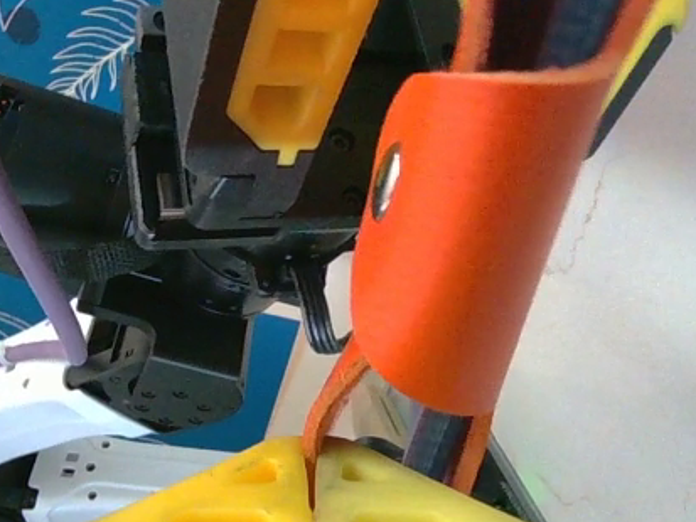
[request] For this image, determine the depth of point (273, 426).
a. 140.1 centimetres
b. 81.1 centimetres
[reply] b. 81.1 centimetres
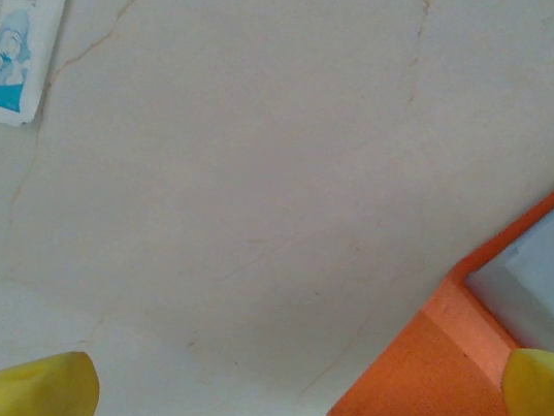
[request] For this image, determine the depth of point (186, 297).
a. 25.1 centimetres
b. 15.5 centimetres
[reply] b. 15.5 centimetres
